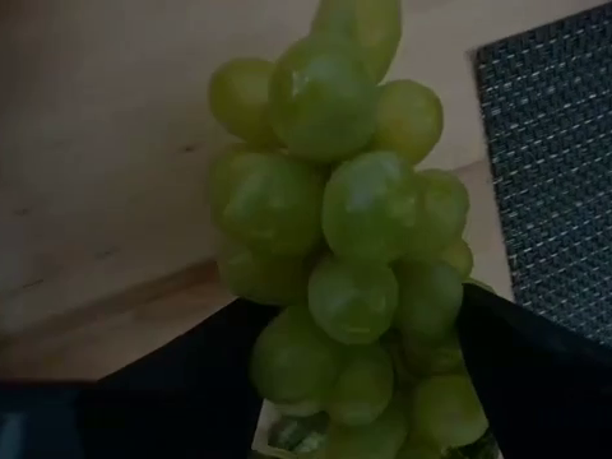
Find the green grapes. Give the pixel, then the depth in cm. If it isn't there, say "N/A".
(x=342, y=242), 7 cm
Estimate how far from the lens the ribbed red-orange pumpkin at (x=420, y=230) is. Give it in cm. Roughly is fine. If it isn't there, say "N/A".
N/A
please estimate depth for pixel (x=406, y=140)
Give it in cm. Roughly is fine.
~8 cm
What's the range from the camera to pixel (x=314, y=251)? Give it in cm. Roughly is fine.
~8 cm
